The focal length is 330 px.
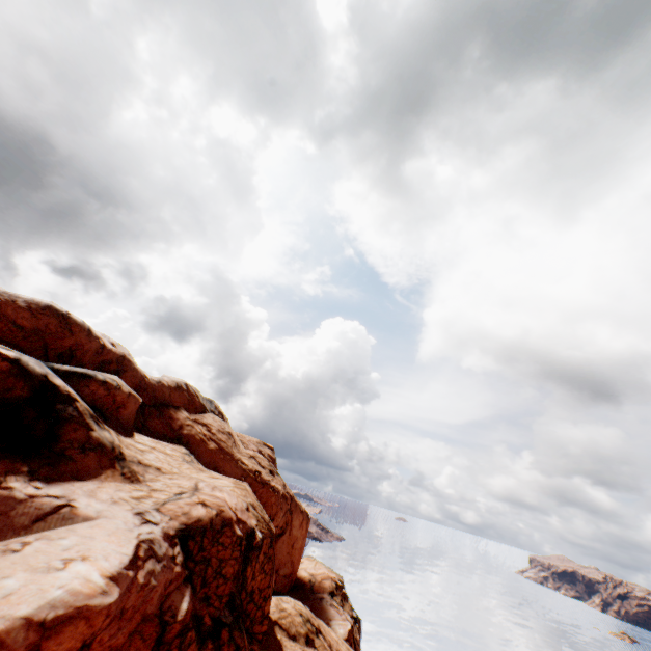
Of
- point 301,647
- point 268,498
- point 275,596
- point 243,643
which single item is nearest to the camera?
point 243,643

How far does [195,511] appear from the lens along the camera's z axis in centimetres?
1628

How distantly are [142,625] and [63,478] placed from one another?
7356 millimetres

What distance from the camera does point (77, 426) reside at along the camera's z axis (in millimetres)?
16841

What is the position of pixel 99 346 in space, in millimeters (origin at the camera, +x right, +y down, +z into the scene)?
(-16691, 1591, 24268)

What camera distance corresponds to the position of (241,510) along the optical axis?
18.8 meters

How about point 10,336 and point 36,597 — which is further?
point 10,336

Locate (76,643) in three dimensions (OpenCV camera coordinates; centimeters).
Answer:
(-708, 903, 928)

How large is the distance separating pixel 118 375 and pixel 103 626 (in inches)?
739

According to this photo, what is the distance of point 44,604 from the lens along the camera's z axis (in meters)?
9.21

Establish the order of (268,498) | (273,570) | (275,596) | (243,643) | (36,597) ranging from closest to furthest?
(36,597) → (243,643) → (273,570) → (275,596) → (268,498)

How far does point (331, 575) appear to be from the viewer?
4032 cm

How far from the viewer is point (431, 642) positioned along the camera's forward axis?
230 feet

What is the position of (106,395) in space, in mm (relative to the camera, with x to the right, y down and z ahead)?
(-14111, 4524, 21177)

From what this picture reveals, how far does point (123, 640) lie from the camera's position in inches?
421

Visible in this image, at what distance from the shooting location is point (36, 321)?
69.3 ft

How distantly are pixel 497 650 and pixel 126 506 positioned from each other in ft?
332

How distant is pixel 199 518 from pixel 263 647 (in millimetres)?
9286

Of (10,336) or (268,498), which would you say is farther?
(268,498)

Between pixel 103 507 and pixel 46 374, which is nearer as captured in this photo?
pixel 103 507

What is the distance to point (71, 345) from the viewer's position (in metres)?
22.2

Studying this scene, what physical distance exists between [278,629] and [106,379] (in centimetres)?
1919

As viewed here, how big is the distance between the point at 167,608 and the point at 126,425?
13.7 m
